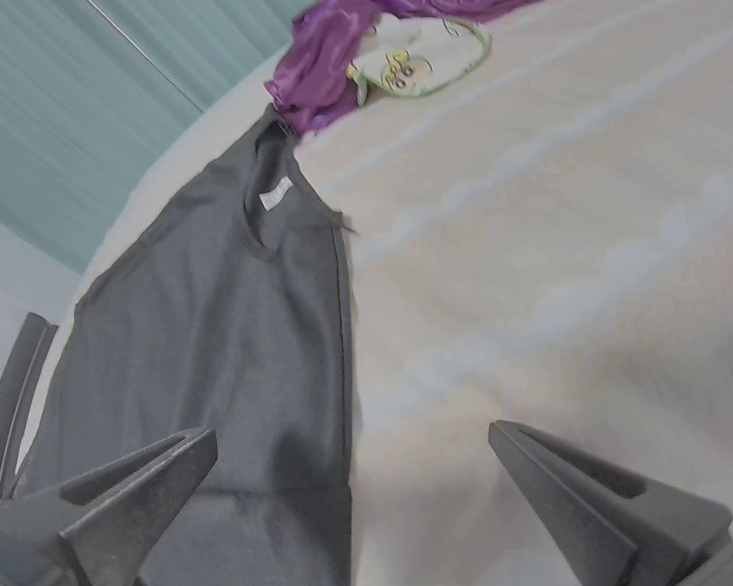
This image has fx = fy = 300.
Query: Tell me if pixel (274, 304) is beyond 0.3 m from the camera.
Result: No.
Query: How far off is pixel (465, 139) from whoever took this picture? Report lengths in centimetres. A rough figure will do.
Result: Somewhere near 16 cm.
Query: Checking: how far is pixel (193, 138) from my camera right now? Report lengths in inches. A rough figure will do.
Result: Estimated at 29 in.
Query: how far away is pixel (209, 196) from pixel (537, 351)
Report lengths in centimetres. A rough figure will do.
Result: About 34 cm.
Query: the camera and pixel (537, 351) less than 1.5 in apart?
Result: No.
